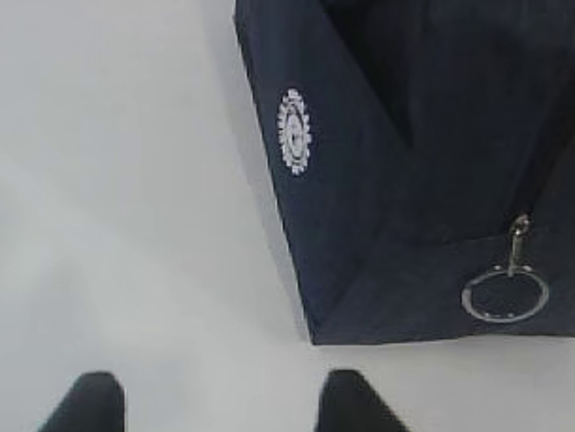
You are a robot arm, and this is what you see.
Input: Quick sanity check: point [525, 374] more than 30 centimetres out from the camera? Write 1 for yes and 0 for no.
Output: 1
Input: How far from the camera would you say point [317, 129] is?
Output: The scene depth at point [317, 129] is 33.9 centimetres.
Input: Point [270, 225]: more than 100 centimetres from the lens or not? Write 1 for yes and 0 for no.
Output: 0
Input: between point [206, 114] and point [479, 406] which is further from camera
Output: In this photo, of point [206, 114] and point [479, 406], the more distant one is point [206, 114].
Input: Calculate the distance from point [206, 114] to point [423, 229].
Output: Straight-line distance, point [206, 114] to point [423, 229]: 16.9 centimetres.
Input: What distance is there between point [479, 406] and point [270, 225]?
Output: Point [479, 406] and point [270, 225] sit about 11.4 centimetres from each other.
